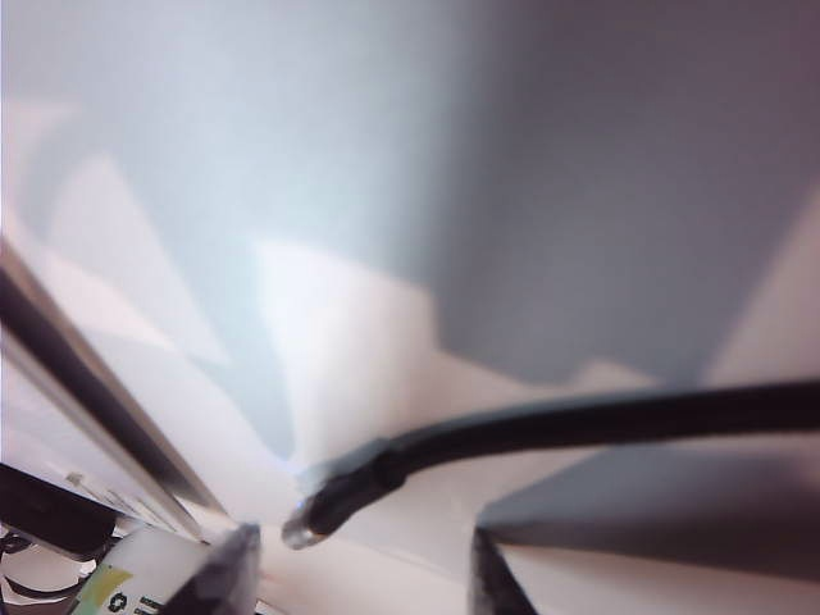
Is the closest approach of the TCP's axis to the plug at pixel (304,523) within 2.5cm? True or false?
Answer:
true
So how far away from us is the plug at pixel (304,523) in this picture? No need to be exact.
Answer:
approx. 10cm
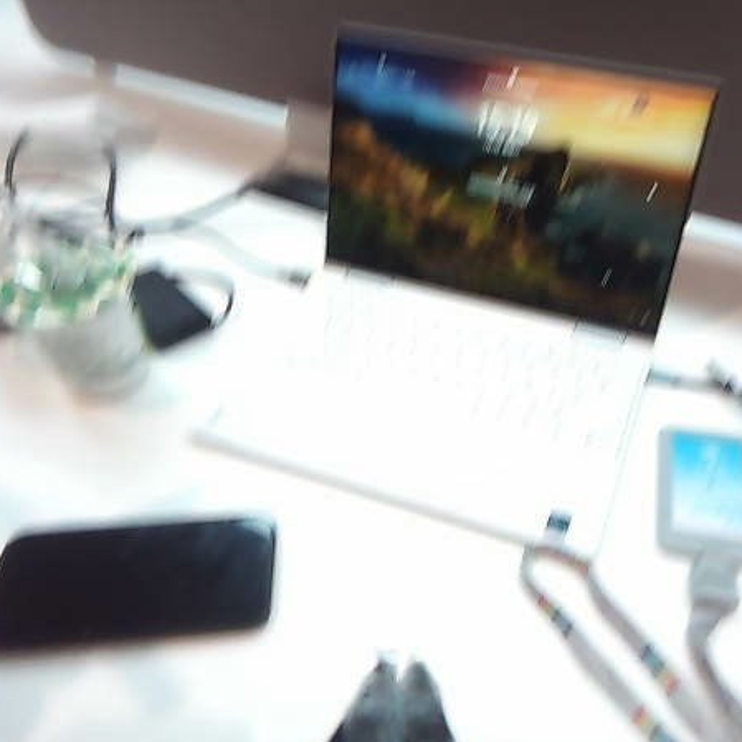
So how far away from us is the phone at pixel (128,577) in this picture? No need to be exact.
Answer:
approx. 45cm
